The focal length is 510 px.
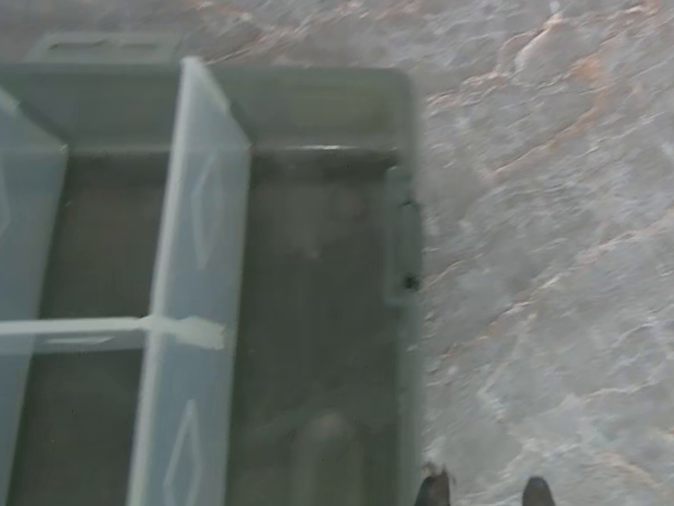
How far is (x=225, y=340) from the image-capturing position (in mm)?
189

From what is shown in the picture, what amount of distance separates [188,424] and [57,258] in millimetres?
85

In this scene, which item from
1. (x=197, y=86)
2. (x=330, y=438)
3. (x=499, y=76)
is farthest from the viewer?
(x=499, y=76)

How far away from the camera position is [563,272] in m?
0.18

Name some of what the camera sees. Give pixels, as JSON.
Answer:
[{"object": "grey box", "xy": [406, 201]}]

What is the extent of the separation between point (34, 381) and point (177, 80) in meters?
0.10

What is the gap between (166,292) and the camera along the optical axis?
0.491 feet

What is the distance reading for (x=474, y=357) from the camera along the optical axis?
0.18 m

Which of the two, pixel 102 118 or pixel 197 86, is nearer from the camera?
pixel 197 86

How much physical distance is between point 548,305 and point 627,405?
0.04 metres

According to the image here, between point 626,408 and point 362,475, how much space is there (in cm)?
9.6

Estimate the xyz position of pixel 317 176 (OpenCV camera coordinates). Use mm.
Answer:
(-5, -28, 206)

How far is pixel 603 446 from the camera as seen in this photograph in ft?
0.56

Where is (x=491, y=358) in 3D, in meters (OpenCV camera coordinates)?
(0.057, 0.036, 0.183)

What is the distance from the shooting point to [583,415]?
0.570 ft

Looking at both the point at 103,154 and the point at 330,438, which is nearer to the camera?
the point at 330,438

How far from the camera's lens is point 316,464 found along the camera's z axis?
0.18 metres

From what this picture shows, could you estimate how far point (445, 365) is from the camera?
0.608 feet
